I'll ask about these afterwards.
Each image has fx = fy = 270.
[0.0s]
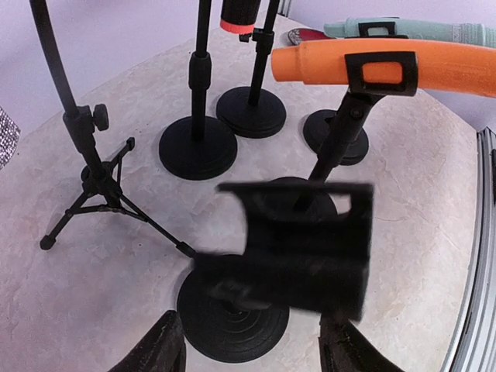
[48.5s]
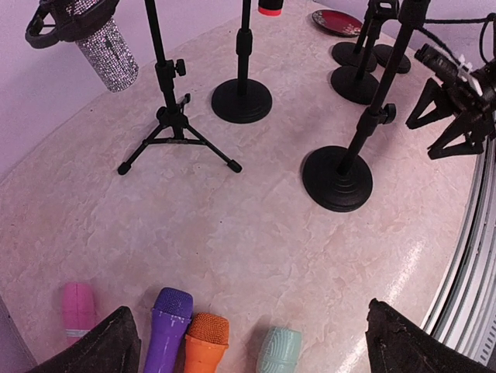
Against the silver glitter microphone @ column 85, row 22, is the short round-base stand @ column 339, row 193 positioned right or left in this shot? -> right
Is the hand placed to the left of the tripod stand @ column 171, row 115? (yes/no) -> no
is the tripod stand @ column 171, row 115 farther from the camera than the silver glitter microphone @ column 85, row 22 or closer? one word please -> farther
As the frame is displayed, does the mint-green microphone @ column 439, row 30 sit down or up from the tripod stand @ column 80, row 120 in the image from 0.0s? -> up
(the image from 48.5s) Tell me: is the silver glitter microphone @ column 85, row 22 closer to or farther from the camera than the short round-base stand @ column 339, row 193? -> closer
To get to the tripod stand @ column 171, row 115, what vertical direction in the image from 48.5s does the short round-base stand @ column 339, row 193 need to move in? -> up
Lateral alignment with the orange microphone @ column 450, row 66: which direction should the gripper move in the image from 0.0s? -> right
